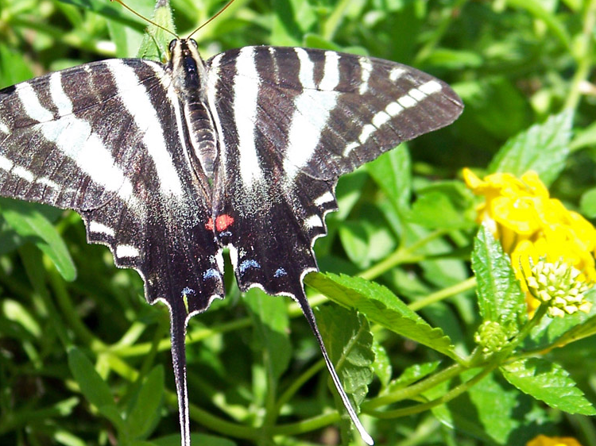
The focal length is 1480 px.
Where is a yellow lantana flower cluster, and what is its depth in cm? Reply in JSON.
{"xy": [539, 240], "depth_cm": 19.4}
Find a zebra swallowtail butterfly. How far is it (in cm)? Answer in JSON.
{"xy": [190, 163], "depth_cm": 21.0}
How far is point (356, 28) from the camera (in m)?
0.238
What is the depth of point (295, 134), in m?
0.209
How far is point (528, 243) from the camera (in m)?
0.196
